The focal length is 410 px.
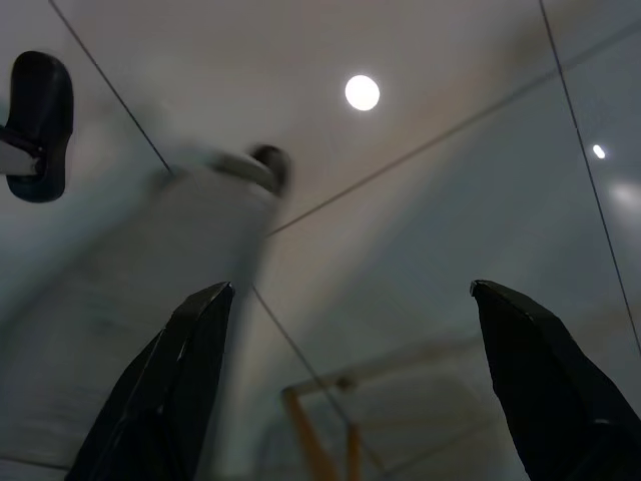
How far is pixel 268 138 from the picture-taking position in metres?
0.652

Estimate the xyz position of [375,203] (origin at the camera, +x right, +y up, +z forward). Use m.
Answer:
(0.096, 0.053, 0.718)

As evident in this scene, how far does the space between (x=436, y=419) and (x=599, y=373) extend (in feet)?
2.958

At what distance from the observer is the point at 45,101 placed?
569 millimetres

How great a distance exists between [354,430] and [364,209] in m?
0.484

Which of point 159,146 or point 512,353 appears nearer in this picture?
point 512,353

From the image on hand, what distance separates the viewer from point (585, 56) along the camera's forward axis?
0.679 meters

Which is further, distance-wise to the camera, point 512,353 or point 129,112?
point 129,112

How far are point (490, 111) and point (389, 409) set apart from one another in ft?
2.032

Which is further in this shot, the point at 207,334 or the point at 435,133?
the point at 435,133

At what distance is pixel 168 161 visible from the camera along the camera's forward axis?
2.110ft

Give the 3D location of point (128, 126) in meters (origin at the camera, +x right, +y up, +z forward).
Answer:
(-0.298, 0.167, 0.630)

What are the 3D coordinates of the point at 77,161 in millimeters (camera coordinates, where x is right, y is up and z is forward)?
(-383, 114, 639)

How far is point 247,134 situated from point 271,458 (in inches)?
26.22

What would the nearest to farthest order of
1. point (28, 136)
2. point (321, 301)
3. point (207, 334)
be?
point (207, 334) → point (28, 136) → point (321, 301)

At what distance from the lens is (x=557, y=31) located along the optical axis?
26.11 inches

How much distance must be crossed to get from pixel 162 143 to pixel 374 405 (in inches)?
25.74

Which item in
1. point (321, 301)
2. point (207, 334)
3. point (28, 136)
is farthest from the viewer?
point (321, 301)

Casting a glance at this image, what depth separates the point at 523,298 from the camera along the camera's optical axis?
0.097 metres

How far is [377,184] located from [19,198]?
583 millimetres

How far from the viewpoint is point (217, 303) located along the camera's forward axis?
3.94 inches

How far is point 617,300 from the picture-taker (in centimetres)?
85.7

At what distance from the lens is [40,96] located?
0.566 metres
